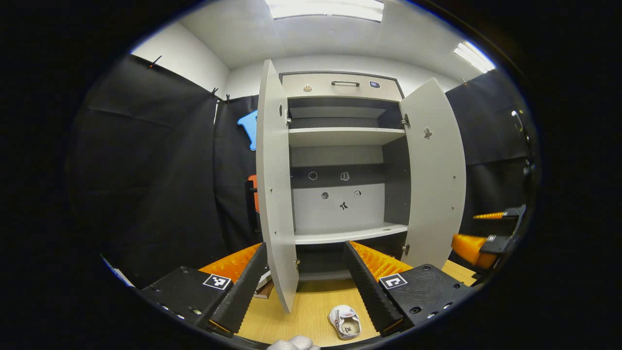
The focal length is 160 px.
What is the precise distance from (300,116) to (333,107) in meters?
0.169

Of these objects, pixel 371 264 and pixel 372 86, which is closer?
pixel 371 264

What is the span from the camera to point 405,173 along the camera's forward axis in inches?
20.23

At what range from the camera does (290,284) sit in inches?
13.87

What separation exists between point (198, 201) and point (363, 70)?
1.701 metres

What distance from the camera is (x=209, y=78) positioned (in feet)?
2.812

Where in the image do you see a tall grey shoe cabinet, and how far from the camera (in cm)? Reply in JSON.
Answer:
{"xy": [342, 141], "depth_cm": 64.5}

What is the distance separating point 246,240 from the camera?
89.3 centimetres

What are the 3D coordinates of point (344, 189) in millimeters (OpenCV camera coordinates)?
(165, 65, 725)

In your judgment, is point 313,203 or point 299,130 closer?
point 299,130

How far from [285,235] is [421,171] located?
18.08 inches

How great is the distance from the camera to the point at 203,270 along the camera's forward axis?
74 millimetres

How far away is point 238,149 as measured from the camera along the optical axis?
90.5 centimetres

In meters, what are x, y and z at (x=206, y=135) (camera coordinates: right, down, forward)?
(-0.686, -0.315, 0.832)

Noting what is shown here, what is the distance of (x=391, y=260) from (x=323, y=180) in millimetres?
632

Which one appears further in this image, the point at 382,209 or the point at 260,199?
the point at 382,209

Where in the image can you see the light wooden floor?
[311,302]

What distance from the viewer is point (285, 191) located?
412 mm

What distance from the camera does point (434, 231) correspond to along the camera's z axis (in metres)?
0.323
